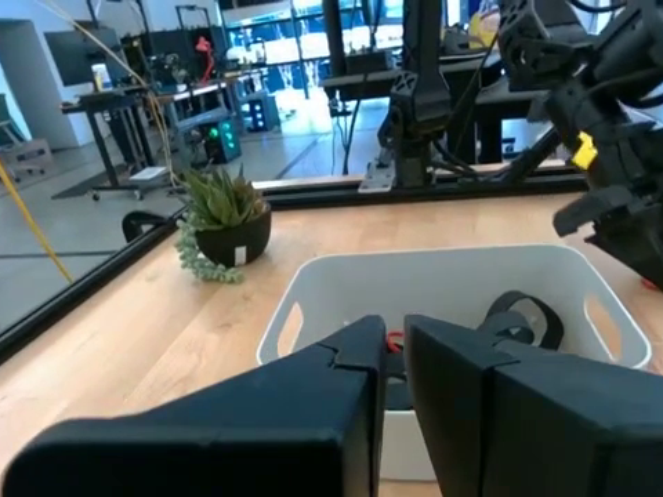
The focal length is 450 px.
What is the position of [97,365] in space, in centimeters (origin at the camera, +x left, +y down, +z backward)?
(20.9, 10.4, -40.4)

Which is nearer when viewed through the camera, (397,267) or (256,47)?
(397,267)

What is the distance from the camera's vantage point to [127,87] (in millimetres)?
3950

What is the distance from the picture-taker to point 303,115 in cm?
458.8

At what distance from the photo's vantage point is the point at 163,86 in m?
4.13

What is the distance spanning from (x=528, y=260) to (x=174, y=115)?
4.39 meters

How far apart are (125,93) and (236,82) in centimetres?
107.0

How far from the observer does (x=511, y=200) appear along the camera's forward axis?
2.017 feet

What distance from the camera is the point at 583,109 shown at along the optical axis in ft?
1.29

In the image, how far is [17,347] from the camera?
17.63 inches

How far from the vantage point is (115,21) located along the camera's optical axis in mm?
4196

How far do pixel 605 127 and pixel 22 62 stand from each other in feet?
19.88

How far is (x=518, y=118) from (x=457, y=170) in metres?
0.53

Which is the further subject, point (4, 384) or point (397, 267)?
point (4, 384)

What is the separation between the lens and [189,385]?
359mm

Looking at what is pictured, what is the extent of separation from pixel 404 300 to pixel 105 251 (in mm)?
3138

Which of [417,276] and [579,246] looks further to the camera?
[579,246]

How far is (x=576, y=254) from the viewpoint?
11.43 inches

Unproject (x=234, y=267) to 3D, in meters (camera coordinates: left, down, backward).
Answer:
(0.117, 0.023, -0.544)

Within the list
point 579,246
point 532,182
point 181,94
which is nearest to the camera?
point 579,246

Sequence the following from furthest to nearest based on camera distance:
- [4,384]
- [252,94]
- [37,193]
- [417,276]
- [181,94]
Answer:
[37,193]
[252,94]
[181,94]
[4,384]
[417,276]

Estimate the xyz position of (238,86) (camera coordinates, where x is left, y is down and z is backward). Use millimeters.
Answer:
(919, -1606, -4476)

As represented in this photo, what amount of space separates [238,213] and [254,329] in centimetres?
15.7
